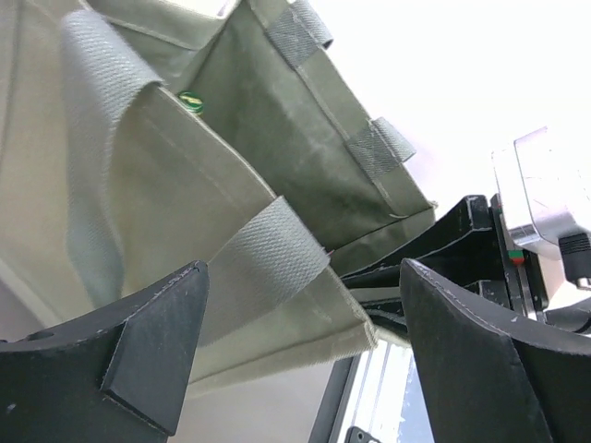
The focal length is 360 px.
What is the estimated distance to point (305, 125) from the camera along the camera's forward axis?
31.0cm

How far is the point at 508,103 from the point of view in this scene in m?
0.352

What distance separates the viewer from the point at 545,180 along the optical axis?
126 mm

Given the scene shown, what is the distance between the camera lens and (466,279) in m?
0.212

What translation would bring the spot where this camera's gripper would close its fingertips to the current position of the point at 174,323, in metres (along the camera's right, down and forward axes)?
(-0.040, 0.013, -0.037)

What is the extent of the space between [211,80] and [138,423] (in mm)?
313

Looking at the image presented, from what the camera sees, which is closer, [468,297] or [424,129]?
[468,297]

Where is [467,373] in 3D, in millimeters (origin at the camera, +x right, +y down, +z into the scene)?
(41, 37, 87)

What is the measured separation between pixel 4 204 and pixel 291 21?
25.9 centimetres

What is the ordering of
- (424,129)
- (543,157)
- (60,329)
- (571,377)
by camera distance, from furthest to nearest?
(424,129), (543,157), (60,329), (571,377)

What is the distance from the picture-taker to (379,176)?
0.973 ft

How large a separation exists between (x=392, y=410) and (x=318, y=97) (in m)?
0.455

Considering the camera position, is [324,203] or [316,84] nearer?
[316,84]

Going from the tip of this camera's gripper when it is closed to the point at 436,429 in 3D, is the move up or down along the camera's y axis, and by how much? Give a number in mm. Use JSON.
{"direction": "down", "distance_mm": 44}

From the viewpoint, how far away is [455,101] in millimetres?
371

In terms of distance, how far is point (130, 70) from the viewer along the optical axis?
0.149 m

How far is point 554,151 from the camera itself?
0.416ft

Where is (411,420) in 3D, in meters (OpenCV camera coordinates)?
(0.166, 0.296, 0.534)

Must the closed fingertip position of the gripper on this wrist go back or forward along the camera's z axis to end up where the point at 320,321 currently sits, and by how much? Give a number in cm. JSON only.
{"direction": "forward", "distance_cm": 3.6}

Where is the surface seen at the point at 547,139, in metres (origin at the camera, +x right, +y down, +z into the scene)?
(0.090, -0.030, 0.131)

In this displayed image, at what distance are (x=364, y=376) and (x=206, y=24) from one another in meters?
0.485

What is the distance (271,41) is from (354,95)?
0.264 ft

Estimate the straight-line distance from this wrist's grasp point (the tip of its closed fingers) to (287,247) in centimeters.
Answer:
1.3

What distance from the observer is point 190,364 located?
0.128 meters

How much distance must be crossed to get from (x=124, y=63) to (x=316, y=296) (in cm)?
13.5

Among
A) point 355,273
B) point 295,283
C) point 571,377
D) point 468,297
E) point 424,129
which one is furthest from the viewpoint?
point 424,129

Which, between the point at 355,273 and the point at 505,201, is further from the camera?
the point at 355,273
